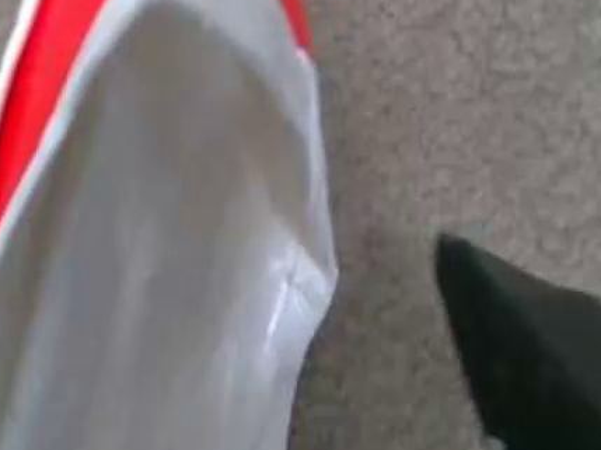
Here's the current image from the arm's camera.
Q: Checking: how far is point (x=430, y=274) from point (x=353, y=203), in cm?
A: 2 cm
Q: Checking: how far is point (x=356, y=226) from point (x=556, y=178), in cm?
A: 4 cm
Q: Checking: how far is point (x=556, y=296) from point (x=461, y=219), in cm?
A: 5 cm
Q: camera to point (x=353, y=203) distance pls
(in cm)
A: 16 cm
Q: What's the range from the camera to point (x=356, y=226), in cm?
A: 16 cm
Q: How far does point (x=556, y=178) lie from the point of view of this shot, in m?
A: 0.16 m
